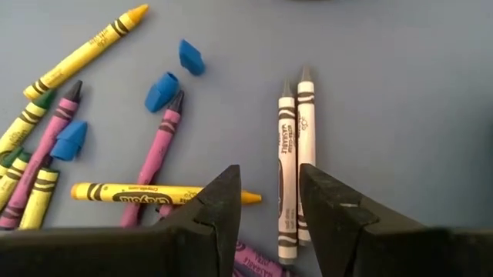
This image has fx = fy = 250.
Question: Across and up/down, how far is the yellow crayon at (154, 191) from where the TCP is pointing?
A. left 2 inches and down 1 inch
B. right 2 inches and down 1 inch
Answer: A.

Question: Does the TCP fall short of the yellow crayon at (154, 191) after 1.4 inches along its heading?
A. No
B. Yes
Answer: A.

